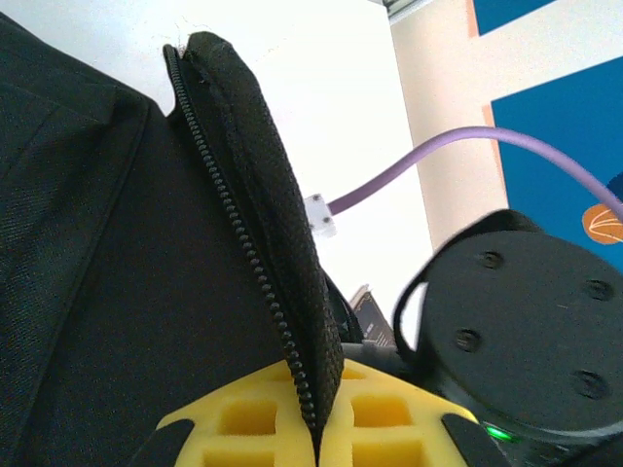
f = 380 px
the surface at (396, 67) z-depth (millimeters) = 699
the surface at (447, 362) depth estimate (millimeters) = 97
the surface at (578, 225) / the surface at (346, 363) distance (millimeters) = 655
true distance the surface at (447, 362) to the surface at (238, 22) (millimeters) = 493
distance from camera to the surface at (578, 225) (millimeters) = 594
camera distance the surface at (238, 22) minus the surface at (250, 410) (millimeters) = 401
the surface at (387, 424) observed depth (millimeters) = 72
